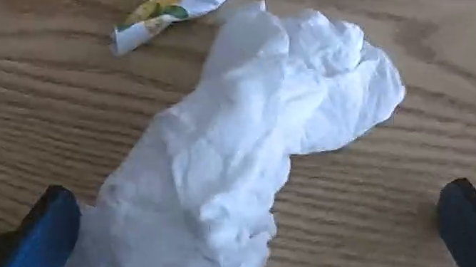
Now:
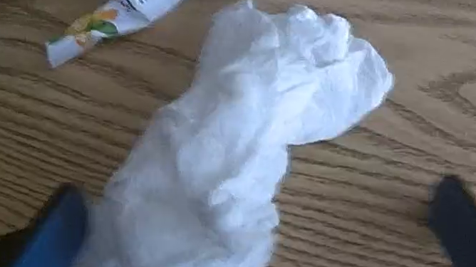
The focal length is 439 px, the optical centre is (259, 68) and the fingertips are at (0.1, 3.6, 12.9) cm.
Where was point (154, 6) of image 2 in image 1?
out of view
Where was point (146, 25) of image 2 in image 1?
[214, 8]
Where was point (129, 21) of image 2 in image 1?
[197, 4]
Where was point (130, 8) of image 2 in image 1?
out of view
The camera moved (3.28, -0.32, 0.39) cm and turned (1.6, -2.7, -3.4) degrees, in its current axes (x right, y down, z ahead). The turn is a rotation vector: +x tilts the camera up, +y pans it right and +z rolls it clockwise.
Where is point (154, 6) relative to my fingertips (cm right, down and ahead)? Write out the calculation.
Same point in image 1: out of view, so can't triangulate
Estimated depth ≈ 15.5 cm
Right of the camera = (x - centre x) · depth / focal length = (154 - 259) · 15.5 / 439 = -3.7 cm
Down from the camera = (y - centre y) · depth / focal length = (6 - 68) · 15.5 / 439 = -2.2 cm
From the fingertips = (right, down, depth) - fingertips = (-3.7, -2.2, 15.5) - (0.1, 3.6, 12.9) = (-3.8, -5.8, 2.6) cm
If I closed now, would that point be between the fingertips? no
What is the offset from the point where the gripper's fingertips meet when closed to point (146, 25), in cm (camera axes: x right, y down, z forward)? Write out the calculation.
Same point in image 1: (214, 8)
Lens distortion: small
With the camera's turn undone = (214, 8) rotated by (-1.6, 2.7, 3.4) degrees = (238, 19)
Parallax in x = 238 - 146 = 92 px
Pixels from centre = 238 - 259 = -21 px
Depth = (focal length · move right - pixels from centre · move ahead) / parallax = (439 · 3.28 - (-21) · 0.39) / 92 = (1439.92 - (-8.19)) / 92 = 1448.11 / 92 = 15.7 cm
Right of the camera = (x - centre x) · depth / focal length = (146 - 259) · 15.7 / 439 = -4.0 cm
Down from the camera = (y - centre y) · depth / focal length = (25 - 68) · 15.7 / 439 = -1.5 cm
From the fingertips = (right, down, depth) - fingertips = (-4.0, -1.5, 15.7) - (0.1, 3.6, 12.9) = (-4.1, -5.1, 2.8) cm
If I closed now, would that point be between the fingertips? no
